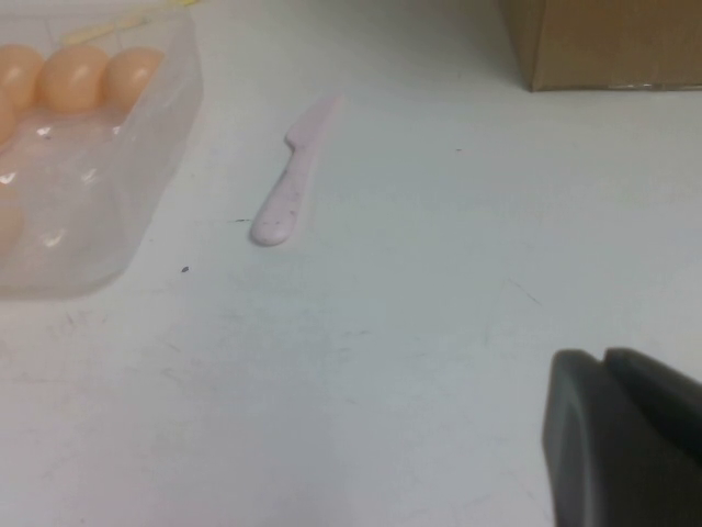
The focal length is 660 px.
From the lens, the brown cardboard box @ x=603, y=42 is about 16.4 inches away.
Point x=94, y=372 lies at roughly 11.1 inches from the camera.
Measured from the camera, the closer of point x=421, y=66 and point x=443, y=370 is point x=443, y=370.
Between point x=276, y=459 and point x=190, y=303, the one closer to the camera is point x=276, y=459.
